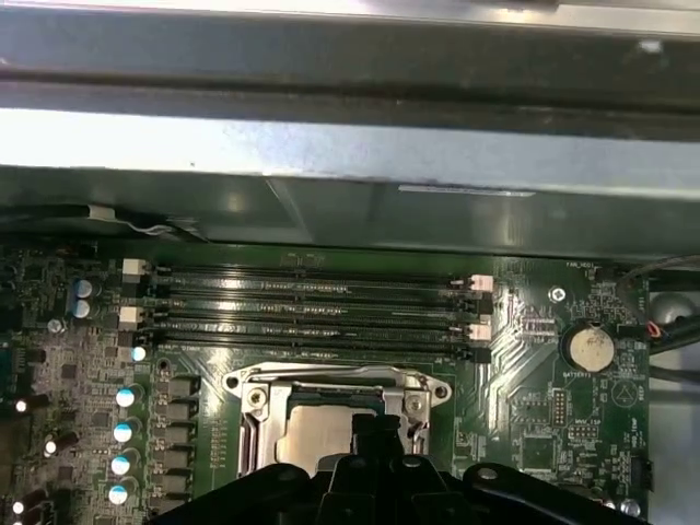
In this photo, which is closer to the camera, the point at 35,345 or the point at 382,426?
the point at 382,426

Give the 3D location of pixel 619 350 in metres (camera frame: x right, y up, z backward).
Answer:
(0.125, -0.038, -0.198)

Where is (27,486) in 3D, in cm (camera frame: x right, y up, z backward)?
(-14.2, -9.7, -19.1)

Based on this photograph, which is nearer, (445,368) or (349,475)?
(349,475)

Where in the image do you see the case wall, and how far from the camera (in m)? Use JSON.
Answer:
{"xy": [350, 132], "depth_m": 0.051}

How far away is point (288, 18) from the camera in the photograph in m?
0.049

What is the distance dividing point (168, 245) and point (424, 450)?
0.146 metres

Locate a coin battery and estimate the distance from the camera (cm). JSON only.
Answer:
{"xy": [587, 348], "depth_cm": 19.1}

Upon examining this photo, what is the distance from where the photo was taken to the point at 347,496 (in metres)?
0.093

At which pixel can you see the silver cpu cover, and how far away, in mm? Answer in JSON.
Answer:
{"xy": [327, 383], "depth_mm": 192}

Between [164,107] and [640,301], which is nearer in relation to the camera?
[164,107]

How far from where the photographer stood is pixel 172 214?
159mm

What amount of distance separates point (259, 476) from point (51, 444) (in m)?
0.131

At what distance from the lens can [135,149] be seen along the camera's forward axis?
0.051 meters

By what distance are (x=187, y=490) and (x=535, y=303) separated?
6.99 inches

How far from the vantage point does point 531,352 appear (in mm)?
197

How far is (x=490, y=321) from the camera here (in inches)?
7.15

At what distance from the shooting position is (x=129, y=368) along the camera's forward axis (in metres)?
0.195

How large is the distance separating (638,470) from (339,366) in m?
0.142

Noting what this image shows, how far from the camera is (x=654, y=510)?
206 millimetres
